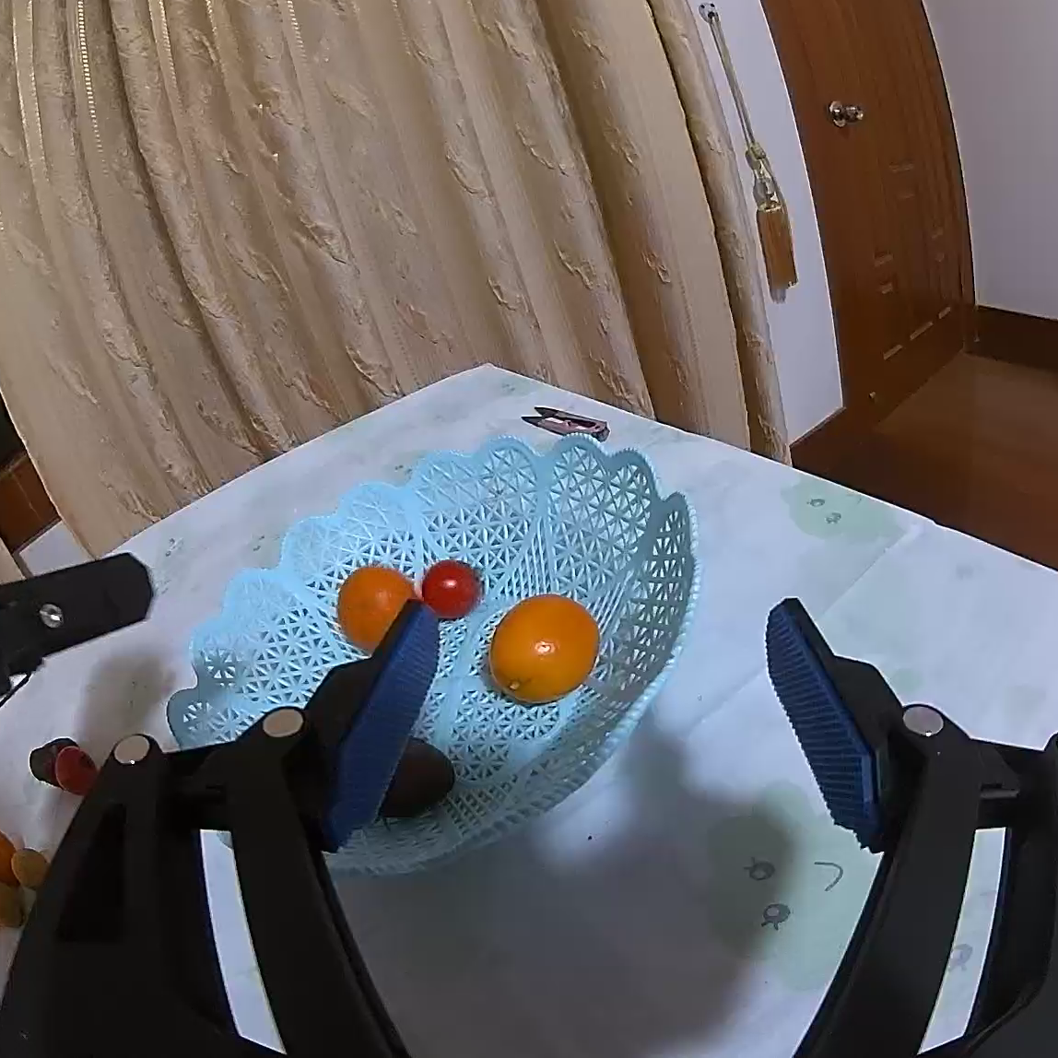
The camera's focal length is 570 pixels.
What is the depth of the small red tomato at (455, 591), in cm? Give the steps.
Real size ≈ 2.8 cm
Endpoints: (428, 568), (475, 608)
Size in the image = sqrt((475 - 428)^2 + (608 - 568)^2) = 62 px
Depth = focal length * real size / size in the image = 570 * 2.8 / 62 = 25.7 cm
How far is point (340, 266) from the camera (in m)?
0.625
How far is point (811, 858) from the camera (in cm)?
11.7
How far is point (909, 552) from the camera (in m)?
0.206
